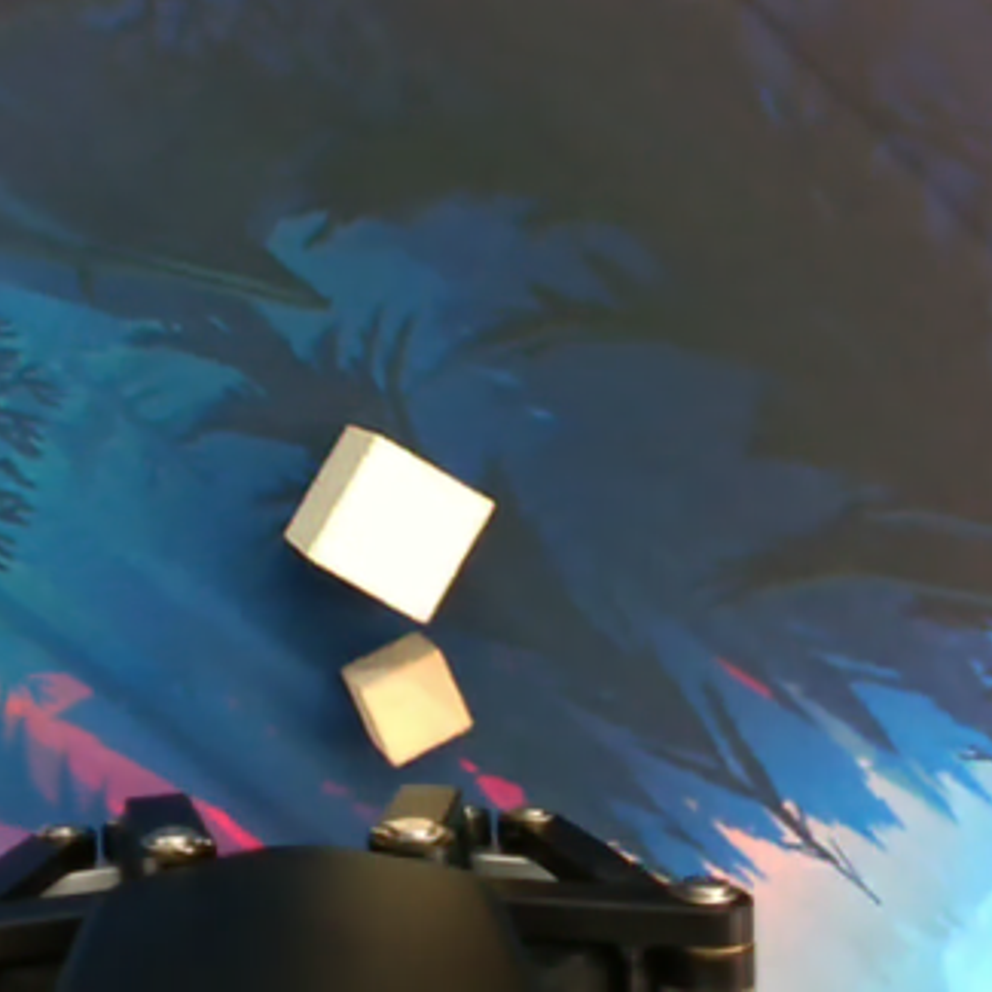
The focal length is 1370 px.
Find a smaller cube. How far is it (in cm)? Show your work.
Position in the image: (407, 700)
Endpoints: (382, 647), (432, 748)
Apparent size = √((432 - 382)² + (748 - 647)²) = 113 px
True size ≈ 2.5 cm
Distance = focal length × true size / apparent size = 1370 × 2.5 / 113 = 30.3 cm
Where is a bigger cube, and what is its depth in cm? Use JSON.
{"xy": [389, 523], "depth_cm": 29.1}
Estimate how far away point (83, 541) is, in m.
0.309
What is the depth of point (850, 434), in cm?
34.1
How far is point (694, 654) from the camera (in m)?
0.338
